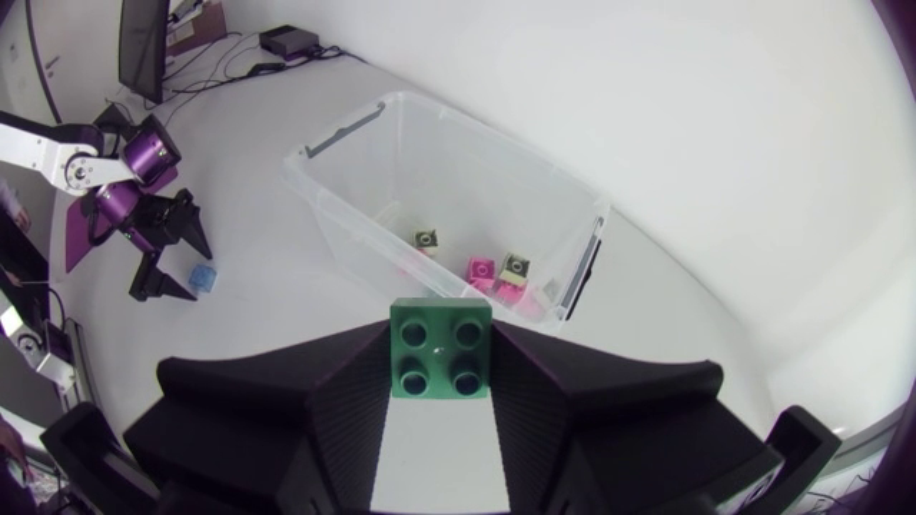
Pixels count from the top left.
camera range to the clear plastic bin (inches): 18.4
